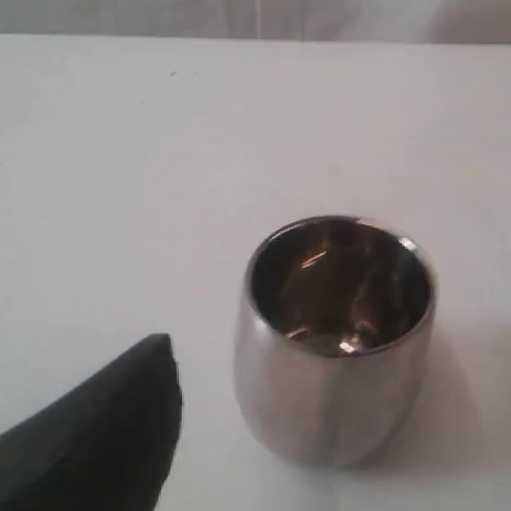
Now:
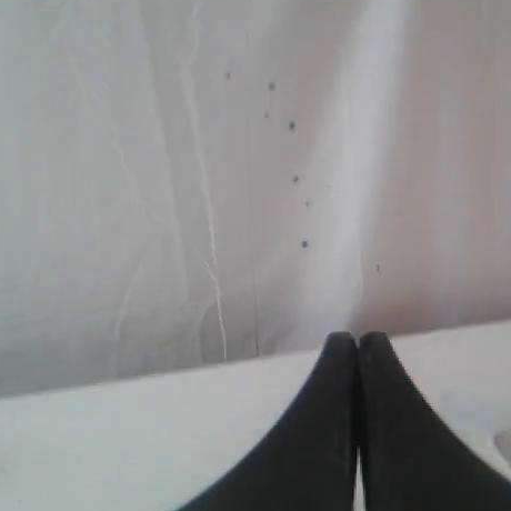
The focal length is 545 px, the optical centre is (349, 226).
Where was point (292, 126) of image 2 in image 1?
out of view
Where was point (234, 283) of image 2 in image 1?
out of view
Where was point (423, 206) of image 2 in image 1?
out of view
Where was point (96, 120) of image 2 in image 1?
out of view
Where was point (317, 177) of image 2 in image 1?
out of view
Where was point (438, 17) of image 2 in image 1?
out of view
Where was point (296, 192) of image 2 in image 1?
out of view
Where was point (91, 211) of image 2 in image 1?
out of view
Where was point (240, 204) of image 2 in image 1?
out of view
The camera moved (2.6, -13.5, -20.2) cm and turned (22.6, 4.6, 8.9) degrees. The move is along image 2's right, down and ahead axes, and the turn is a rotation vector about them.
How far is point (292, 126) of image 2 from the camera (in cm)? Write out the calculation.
Same point in image 1: out of view, so can't triangulate
Depth ≈ 75.1 cm
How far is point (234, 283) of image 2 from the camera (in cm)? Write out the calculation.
Same point in image 1: out of view, so can't triangulate
Depth ≈ 79.7 cm
